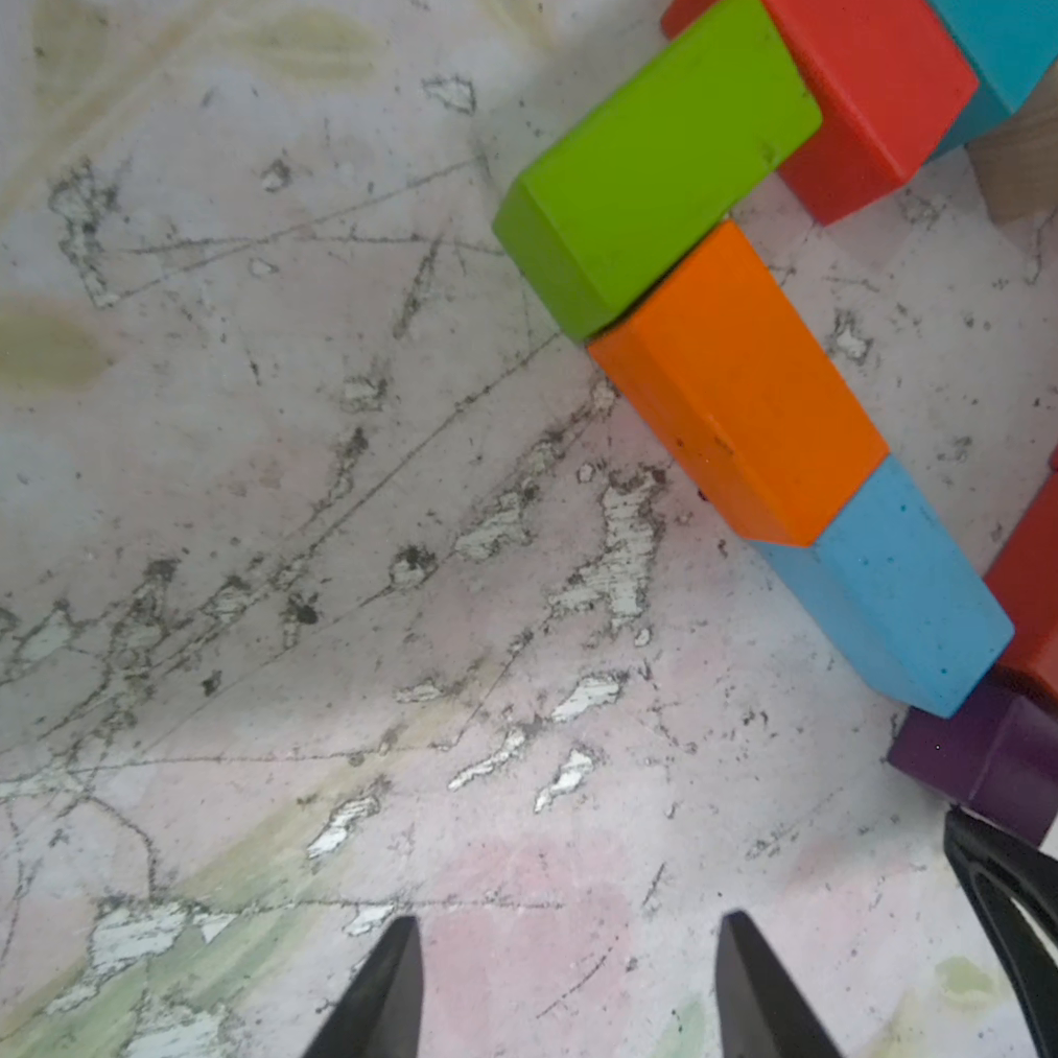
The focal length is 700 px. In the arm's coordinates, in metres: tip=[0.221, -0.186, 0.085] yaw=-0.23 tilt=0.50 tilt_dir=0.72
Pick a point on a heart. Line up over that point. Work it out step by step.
Heart: pixel (743, 384)
Going straight down, the gripper lands at: (478, 767)
Offset right in the picture ≈ 0.049 m
Offset up in the picture ≈ 0.080 m
Picture right, in the arm's axes = (cos(yaw), sin(yaw)) = (cos(-0.23), sin(-0.23)) = (0.974, -0.228)
Picture up, in the arm's axes = (-sin(yaw), cos(yaw)) = (0.228, 0.974)
Move = offset right × picture right + offset up × picture up = 0.049 × (0.974, -0.228) + 0.080 × (0.228, 0.974) = (0.066, 0.067) m
New position = tip + move = (0.221, -0.186) + (0.066, 0.067) = (0.287, -0.119) m
Length of the move = √(0.066² + 0.067²) = 0.094 m
Lined up before the move (within 0.02 m)? 0.094 ≥ 0.02, so no
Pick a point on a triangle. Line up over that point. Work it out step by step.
Triangle: pixel (992, 25)
Going straight down, the gripper lands at: (478, 767)
Offset right in the picture ≈ 0.107 m
Offset up in the picture ≈ 0.154 m
Picture right, in the arm's axes = (cos(yaw), sin(yaw)) = (cos(-0.23), sin(-0.23)) = (0.974, -0.228)
Picture up, in the arm's axes = (-sin(yaw), cos(yaw)) = (0.228, 0.974)
Move = offset right × picture right + offset up × picture up = 0.107 × (0.974, -0.228) + 0.154 × (0.228, 0.974) = (0.139, 0.126) m
New position = tip + move = (0.221, -0.186) + (0.139, 0.126) = (0.360, -0.060) m
Length of the move = √(0.139² + 0.126²) = 0.188 m
Lined up before the move (within 0.02 m)? 0.188 ≥ 0.02, so no
